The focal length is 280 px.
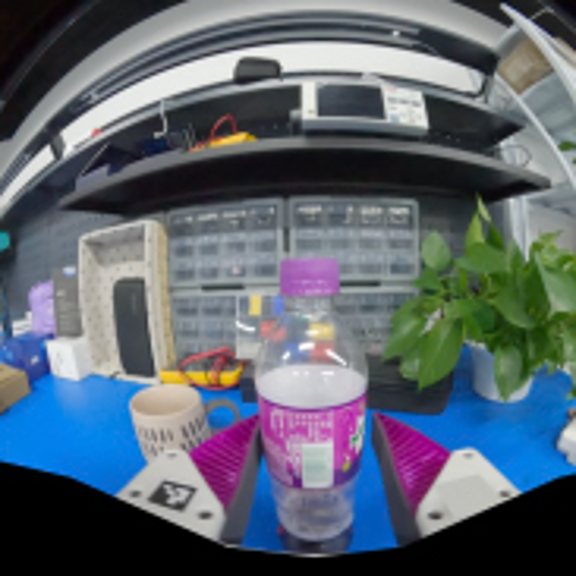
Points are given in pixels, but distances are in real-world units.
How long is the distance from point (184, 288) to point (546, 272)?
0.642 metres

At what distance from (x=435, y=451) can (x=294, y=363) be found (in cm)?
7.7

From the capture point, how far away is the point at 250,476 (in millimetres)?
106

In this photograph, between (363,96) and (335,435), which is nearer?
(335,435)

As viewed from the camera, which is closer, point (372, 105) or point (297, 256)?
point (372, 105)

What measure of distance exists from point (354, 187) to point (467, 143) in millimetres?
431

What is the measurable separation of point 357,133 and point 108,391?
70.2 cm

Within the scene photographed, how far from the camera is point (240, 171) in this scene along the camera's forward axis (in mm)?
545

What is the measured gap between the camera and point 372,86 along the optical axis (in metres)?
0.347

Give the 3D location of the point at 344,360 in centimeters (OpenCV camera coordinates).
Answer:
(2.6, 3.3, 12.3)

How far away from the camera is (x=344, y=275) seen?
561 mm

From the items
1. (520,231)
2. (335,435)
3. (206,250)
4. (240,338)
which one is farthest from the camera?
(520,231)

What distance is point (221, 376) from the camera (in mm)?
501

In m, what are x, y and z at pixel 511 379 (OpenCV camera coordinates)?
(0.261, 0.104, 0.230)

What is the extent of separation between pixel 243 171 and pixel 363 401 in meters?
0.533

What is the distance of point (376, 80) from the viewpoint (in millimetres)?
353

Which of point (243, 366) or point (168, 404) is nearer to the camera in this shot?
point (168, 404)

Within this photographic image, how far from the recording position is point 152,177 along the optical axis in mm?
493

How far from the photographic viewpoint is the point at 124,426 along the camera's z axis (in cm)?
34.8

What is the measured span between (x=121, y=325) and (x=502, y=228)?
1.099 m

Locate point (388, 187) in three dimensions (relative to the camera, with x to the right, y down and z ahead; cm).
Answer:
(26.6, -27.9, 68.0)

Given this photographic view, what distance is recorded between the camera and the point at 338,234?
0.553 meters

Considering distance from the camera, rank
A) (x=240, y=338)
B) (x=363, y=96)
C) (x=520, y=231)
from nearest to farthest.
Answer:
(x=363, y=96) < (x=240, y=338) < (x=520, y=231)
